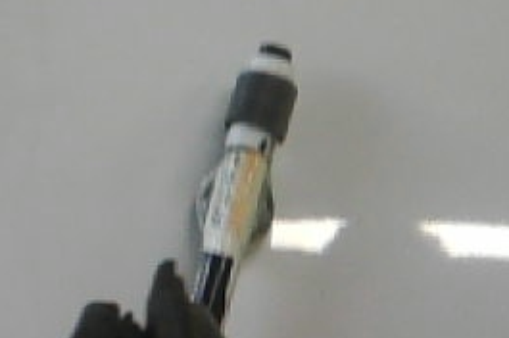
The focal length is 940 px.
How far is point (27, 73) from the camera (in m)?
0.38
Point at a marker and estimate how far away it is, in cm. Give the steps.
Position in the image: (235, 193)
Edge pixels: (209, 174), (269, 189)
Size in the image = √((269 − 209)² + (189 − 174)²) = 62 px
Physical size ≈ 2.3 cm
Depth = focal length × physical size / size in the image = 940 × 2.3 / 62 = 34.9 cm
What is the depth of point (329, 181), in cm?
36.7
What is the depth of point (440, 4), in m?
0.38
